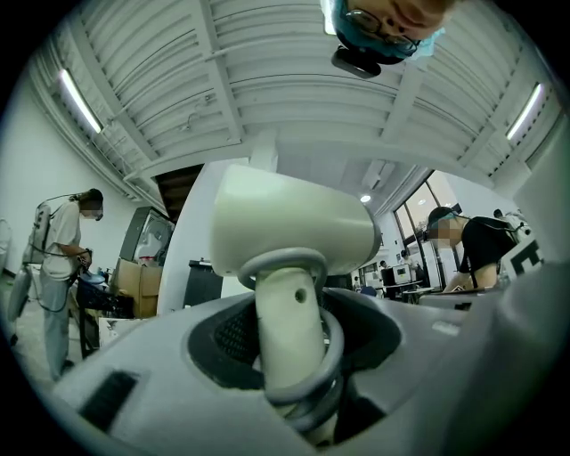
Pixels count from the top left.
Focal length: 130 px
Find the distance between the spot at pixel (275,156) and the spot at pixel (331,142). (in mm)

686

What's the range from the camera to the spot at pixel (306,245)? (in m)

0.07

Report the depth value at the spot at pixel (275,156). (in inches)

57

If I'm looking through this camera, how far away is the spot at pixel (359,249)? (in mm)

81

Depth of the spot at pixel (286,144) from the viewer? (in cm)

147

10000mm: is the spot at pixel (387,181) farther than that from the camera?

No.

